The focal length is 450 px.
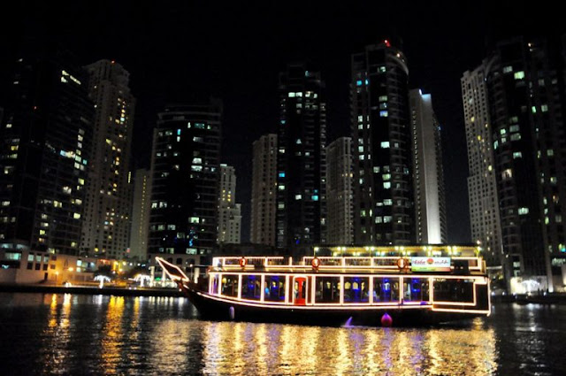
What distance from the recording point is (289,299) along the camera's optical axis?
4069 cm

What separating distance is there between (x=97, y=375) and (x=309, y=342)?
1377 cm

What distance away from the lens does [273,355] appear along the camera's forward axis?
2438 centimetres

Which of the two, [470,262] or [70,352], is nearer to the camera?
[70,352]

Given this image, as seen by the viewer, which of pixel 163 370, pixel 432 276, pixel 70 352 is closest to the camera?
pixel 163 370

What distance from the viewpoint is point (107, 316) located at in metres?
45.8

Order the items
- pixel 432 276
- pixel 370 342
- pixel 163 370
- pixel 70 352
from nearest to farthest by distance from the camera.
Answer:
pixel 163 370, pixel 70 352, pixel 370 342, pixel 432 276

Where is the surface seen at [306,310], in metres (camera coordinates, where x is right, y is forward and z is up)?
(2.04, 39.53, -10.63)

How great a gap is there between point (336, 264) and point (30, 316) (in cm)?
2914

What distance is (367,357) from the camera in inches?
948

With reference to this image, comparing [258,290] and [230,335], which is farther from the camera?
[258,290]

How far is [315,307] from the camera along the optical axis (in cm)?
3950

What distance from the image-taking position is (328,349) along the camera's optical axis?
2658 centimetres

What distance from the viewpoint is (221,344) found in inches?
1084

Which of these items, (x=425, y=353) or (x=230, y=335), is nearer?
(x=425, y=353)

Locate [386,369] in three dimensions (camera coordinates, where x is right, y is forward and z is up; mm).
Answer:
(4872, 21453, -8574)

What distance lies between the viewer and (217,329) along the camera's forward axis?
35.1 m

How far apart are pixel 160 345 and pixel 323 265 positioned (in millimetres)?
18476

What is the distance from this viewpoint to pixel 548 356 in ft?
86.1

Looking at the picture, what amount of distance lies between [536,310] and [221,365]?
6512cm

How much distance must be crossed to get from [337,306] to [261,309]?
675 cm

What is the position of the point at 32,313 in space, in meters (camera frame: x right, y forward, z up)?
(-24.80, 44.88, -12.42)

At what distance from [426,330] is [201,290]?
20.8 metres
